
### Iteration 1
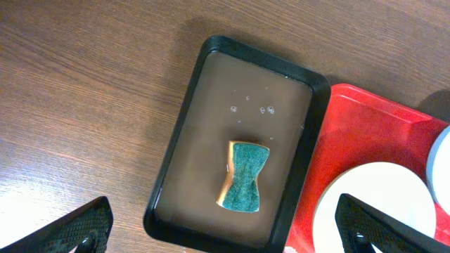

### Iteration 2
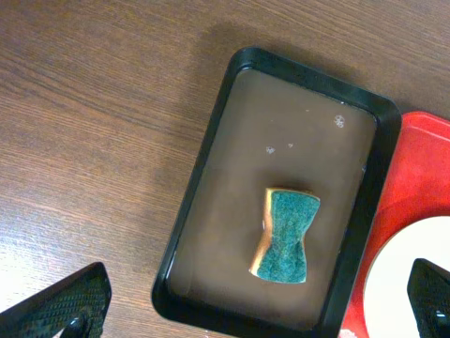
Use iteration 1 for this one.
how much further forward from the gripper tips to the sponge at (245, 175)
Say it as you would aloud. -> seventeen centimetres
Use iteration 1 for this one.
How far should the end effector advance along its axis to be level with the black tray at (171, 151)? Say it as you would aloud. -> nineteen centimetres
